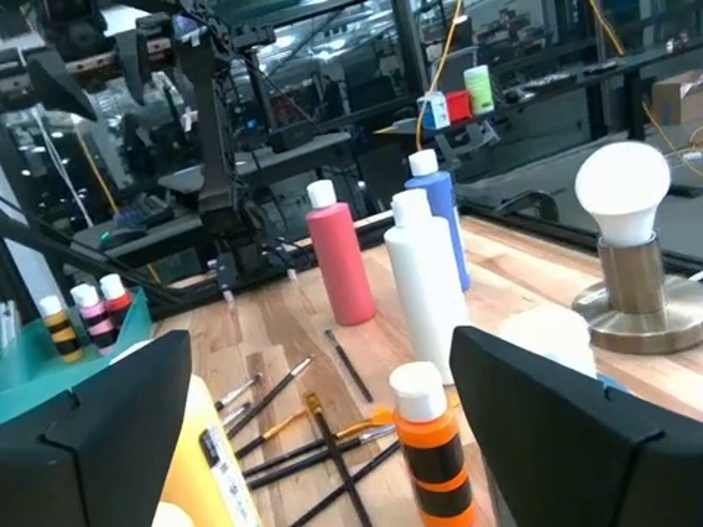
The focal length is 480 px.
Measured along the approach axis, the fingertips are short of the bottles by 40 cm.
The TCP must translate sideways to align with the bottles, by 5 cm to the right.
